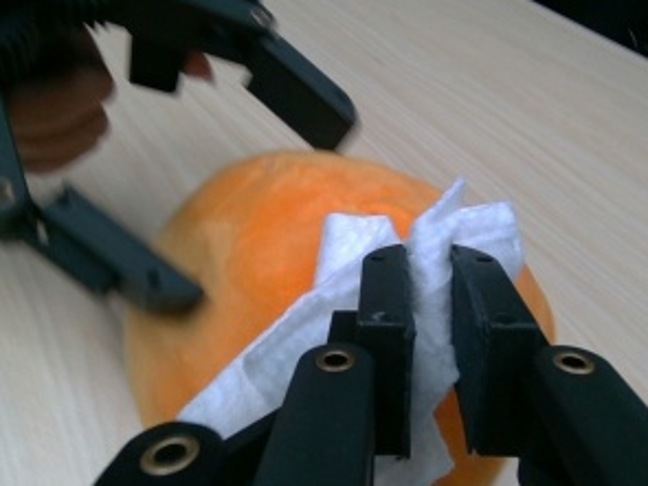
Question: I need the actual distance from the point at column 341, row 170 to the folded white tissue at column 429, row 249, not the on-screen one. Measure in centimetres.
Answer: Roughly 4 centimetres.

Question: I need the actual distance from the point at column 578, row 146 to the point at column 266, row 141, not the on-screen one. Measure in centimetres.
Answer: Roughly 22 centimetres.

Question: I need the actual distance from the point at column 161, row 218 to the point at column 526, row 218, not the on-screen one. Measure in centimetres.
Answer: Roughly 21 centimetres.

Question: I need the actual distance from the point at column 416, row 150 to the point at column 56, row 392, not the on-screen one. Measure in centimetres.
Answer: Roughly 24 centimetres.

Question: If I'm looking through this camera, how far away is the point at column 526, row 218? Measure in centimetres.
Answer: Roughly 28 centimetres.

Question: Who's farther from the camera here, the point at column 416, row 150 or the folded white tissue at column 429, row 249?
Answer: The point at column 416, row 150.

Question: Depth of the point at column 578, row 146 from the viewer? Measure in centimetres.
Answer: Roughly 33 centimetres.

